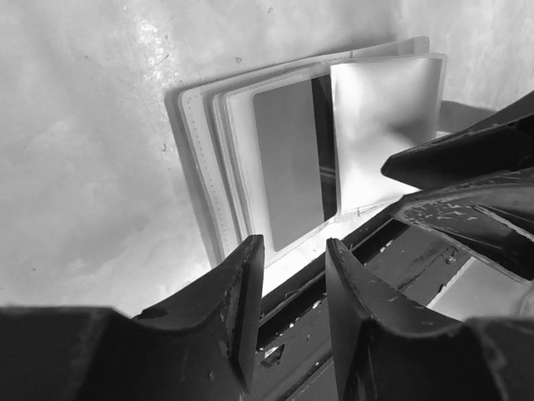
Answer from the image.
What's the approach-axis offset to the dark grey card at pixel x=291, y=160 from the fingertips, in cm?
5.6 cm

